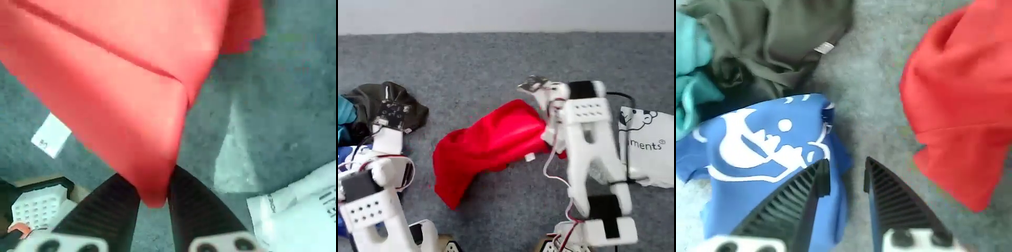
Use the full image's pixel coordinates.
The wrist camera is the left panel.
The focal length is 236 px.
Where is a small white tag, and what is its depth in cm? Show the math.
Position in the image: (50, 135)
Opposite edges: (40, 127), (63, 144)
Apparent span = sqrt((63 - 40)^2 + (144 - 127)^2) = 29 px
True span: about 2.6 cm
Distance = focal length * true span / apparent span = 236 * 2.6 / 29 = 21.2 cm
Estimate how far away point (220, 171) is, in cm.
23.5
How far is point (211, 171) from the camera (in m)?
0.235
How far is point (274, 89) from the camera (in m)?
0.194
